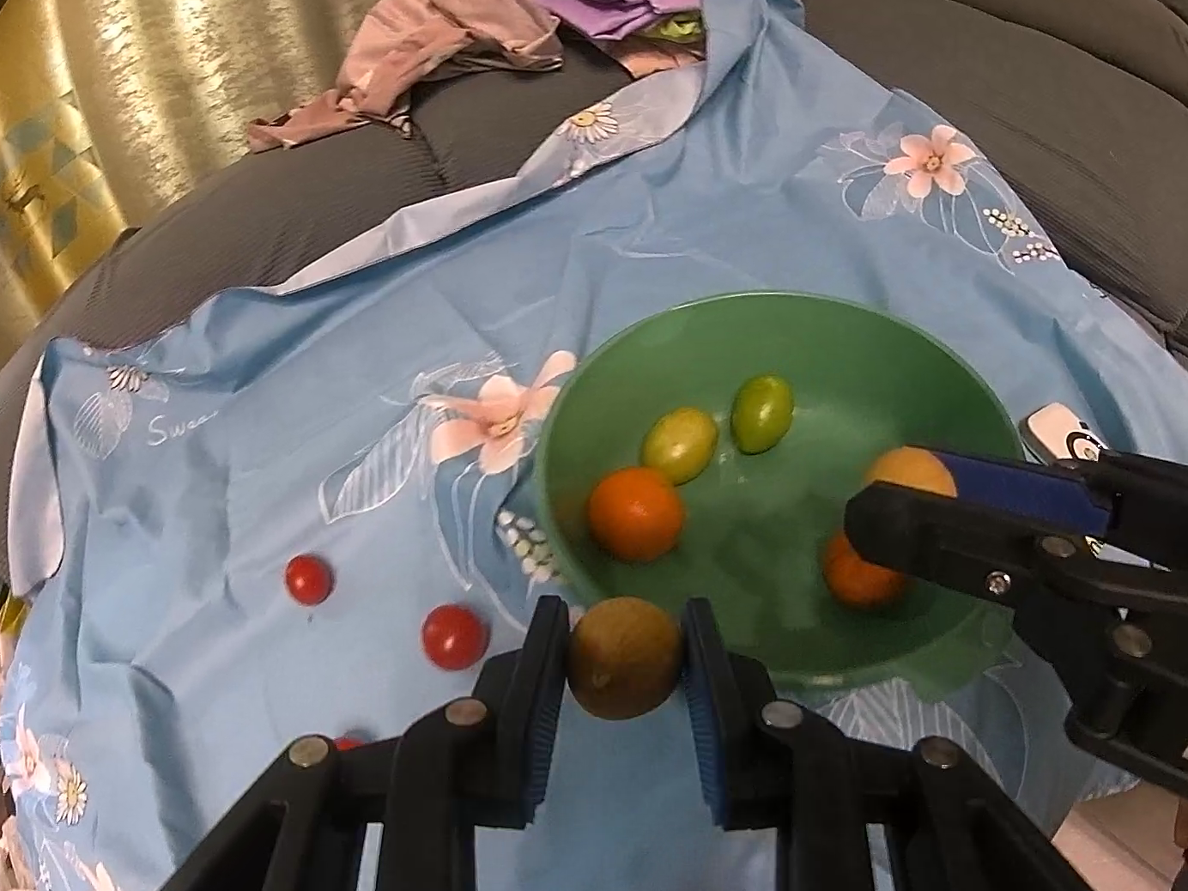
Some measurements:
Q1. Looking at the orange fruit located at (636, 514), how wide is it? In cm, please.
A1. 4.5 cm

Q2. Can you tell me which is farther away, the green bowl located at (875, 386) or the brownish-yellow round fruit located at (627, 642)?
A2. the green bowl

Q3. Estimate how far from the lens the orange fruit located at (636, 514) is. In cm, please.
A3. 23.4 cm

Q4. Could you estimate how far the light blue cloth located at (287, 421) is from the camera? In cm, please.
A4. 36.5 cm

